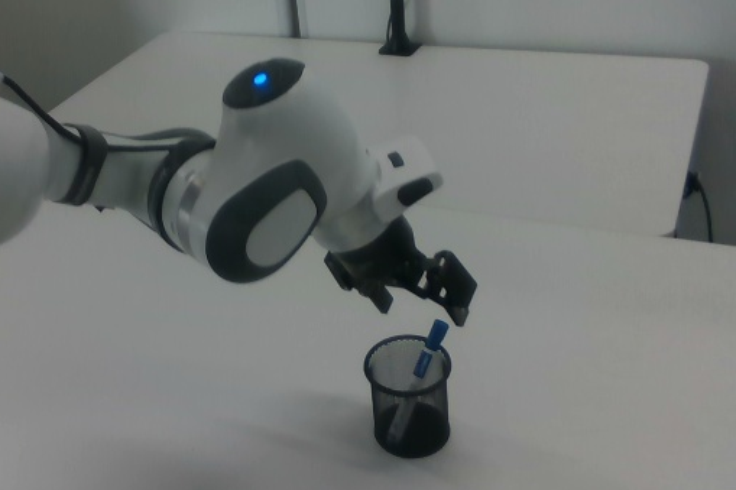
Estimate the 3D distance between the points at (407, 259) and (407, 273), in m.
0.03
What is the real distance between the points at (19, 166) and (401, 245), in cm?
38.1
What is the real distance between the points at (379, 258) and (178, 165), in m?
0.21
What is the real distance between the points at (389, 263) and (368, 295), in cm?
11.9
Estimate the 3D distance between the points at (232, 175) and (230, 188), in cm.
1.0
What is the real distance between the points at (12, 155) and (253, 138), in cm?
19.9
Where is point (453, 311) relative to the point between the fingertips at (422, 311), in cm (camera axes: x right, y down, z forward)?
2.1, -0.5, -5.3
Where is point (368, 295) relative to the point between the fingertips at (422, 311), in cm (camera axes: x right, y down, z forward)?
-5.7, -1.6, 0.3
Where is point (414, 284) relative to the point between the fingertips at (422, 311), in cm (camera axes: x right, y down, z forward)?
-2.1, -3.3, -7.4
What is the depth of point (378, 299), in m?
0.93
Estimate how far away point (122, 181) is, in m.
0.74
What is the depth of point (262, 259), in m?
0.70
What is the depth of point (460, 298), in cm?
83.1
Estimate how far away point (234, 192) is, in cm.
68.1
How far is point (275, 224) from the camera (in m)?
0.69
